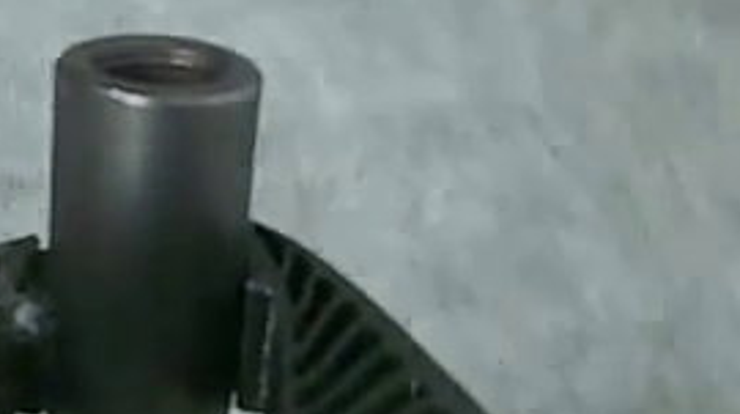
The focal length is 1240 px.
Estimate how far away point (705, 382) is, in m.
0.26
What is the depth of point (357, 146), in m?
0.26
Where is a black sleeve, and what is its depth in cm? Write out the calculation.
Pixel: (154, 163)
Edge pixels: (47, 239), (244, 250)
Apparent size = sqrt((244 - 47)^2 + (250 - 239)^2) = 197 px
Physical size: about 1.9 cm
Distance = focal length * physical size / apparent size = 1240 * 1.9 / 197 = 12.0 cm
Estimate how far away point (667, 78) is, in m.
0.27
